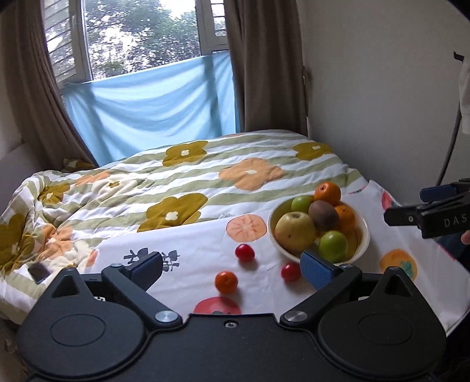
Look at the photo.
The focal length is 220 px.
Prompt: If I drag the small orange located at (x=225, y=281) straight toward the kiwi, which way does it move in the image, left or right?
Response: right

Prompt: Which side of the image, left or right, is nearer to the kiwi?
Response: right

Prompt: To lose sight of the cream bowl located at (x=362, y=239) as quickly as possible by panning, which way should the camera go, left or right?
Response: left

